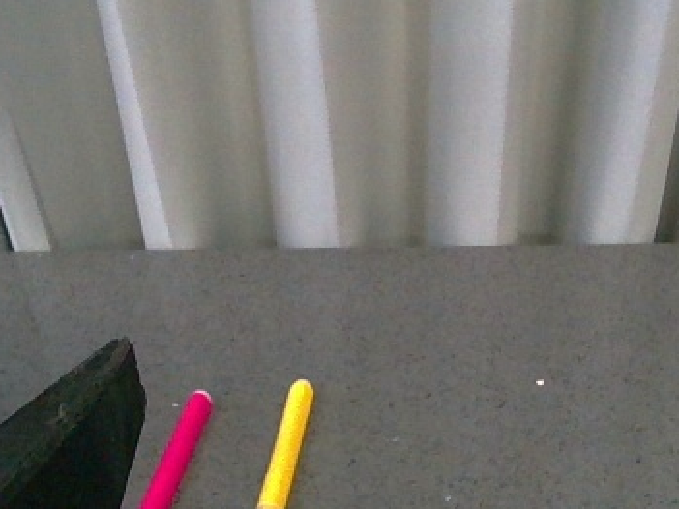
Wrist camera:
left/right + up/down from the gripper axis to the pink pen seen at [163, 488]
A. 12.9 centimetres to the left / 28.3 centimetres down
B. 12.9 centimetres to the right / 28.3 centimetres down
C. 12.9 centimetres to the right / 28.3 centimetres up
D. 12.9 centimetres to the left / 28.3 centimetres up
A
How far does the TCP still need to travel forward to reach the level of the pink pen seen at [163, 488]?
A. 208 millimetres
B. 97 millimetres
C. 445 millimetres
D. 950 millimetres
A
